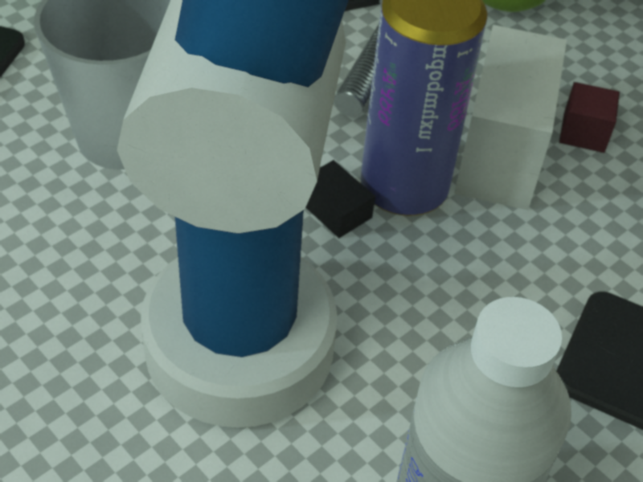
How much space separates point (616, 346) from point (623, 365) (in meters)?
0.011

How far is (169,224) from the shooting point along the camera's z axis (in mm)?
592

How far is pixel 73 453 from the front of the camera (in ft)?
1.630

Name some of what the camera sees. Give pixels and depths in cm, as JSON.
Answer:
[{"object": "bottle", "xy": [491, 402], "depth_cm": 37.6}, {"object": "block", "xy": [512, 117], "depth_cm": 57.2}]

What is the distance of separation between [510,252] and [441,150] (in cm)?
7.5

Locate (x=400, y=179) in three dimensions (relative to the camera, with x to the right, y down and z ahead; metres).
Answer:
(0.044, -0.034, 0.579)

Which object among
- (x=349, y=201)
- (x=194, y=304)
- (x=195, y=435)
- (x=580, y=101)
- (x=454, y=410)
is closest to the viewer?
(x=454, y=410)

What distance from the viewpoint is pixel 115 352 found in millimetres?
535

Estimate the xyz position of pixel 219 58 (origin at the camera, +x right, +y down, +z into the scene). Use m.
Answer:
(-0.035, -0.063, 0.358)

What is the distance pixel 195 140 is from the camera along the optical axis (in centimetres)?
37.1

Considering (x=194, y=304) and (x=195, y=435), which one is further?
(x=195, y=435)

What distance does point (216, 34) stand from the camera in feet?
1.154

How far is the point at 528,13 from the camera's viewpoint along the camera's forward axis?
28.95 inches

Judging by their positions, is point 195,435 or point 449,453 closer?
point 449,453

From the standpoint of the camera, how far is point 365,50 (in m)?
0.665

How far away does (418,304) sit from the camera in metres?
0.565

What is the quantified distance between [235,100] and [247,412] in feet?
0.631
